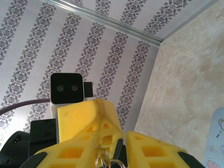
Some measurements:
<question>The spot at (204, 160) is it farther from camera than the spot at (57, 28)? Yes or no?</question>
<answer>no</answer>
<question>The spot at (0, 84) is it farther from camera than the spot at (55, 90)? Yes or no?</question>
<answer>yes</answer>
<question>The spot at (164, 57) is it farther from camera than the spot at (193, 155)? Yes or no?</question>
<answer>yes</answer>
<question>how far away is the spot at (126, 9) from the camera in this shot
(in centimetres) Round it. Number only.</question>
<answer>62</answer>
